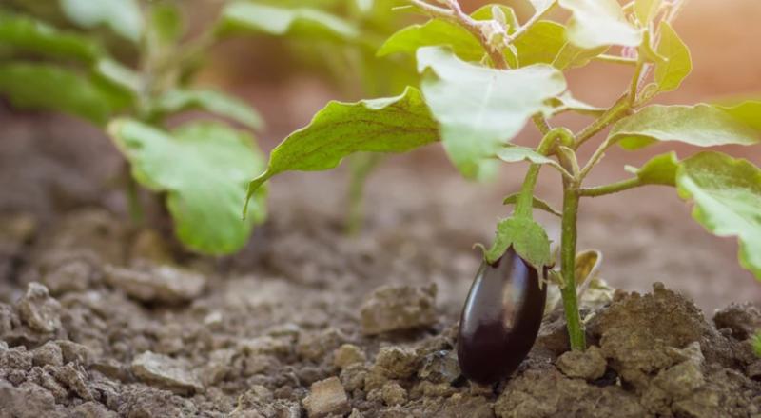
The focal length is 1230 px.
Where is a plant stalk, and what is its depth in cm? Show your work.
Location: (570, 267)
Endpoints: (568, 181), (574, 348)
Size in pixels = sqrt((574 - 568)^2 + (348 - 181)^2) = 167 px
Physical size ≈ 14.2 cm
Depth = focal length * physical size / size in pixels = 1230 * 14.2 / 167 = 104.6 cm
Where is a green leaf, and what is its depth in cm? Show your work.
Location: (353, 134)
Endpoints: (248, 186), (429, 111)
Size in pixels = sqrt((429 - 248)^2 + (186 - 111)^2) = 196 px
Physical size ≈ 16.7 cm
Depth = focal length * physical size / size in pixels = 1230 * 16.7 / 196 = 104.8 cm
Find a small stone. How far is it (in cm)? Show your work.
Location: (156, 283)
Endpoints: (106, 278), (203, 288)
Size in pixels = sqrt((203 - 106)^2 + (288 - 278)^2) = 98 px
Physical size ≈ 11.5 cm
Depth = focal length * physical size / size in pixels = 1230 * 11.5 / 98 = 144.3 cm
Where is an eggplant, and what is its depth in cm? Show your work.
Location: (499, 319)
Endpoints: (479, 382), (519, 256)
Size in pixels = sqrt((519 - 479)^2 + (382 - 256)^2) = 132 px
Physical size ≈ 10.8 cm
Depth = focal length * physical size / size in pixels = 1230 * 10.8 / 132 = 100.6 cm
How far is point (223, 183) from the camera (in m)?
1.502
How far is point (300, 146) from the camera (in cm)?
104.8
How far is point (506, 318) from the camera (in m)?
1.003
